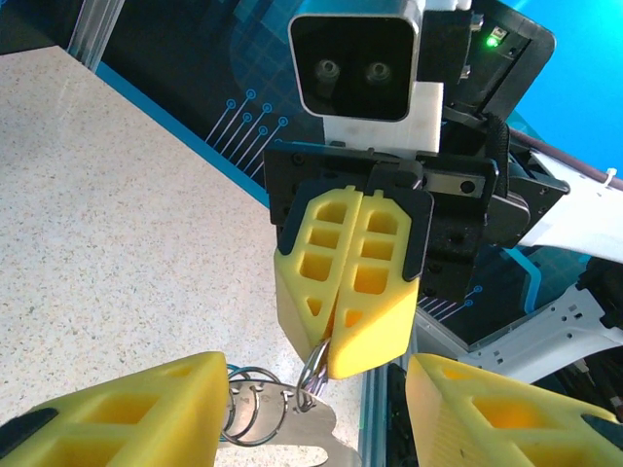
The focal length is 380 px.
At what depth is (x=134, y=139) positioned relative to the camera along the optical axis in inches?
23.54

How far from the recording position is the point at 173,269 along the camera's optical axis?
19.42 inches

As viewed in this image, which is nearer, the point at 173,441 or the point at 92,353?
the point at 173,441

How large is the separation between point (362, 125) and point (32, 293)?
374 millimetres

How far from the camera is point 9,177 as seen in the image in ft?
1.392

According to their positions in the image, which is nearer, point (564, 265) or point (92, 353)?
point (92, 353)

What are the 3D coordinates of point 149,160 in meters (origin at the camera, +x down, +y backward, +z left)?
(-0.114, -0.592, 0.254)

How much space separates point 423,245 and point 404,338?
0.032 metres

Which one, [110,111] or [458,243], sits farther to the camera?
[110,111]

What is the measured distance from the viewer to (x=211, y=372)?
0.266ft

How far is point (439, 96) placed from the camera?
15.1cm

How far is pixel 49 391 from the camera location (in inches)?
12.93

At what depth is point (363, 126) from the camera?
0.549 ft

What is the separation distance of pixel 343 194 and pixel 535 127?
61.4cm

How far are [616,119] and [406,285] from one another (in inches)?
26.79

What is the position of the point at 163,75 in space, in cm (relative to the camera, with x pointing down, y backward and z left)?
(-28.6, -68.2, 26.9)

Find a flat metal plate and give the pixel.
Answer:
(304, 428)

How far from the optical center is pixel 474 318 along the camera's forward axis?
33.83 inches
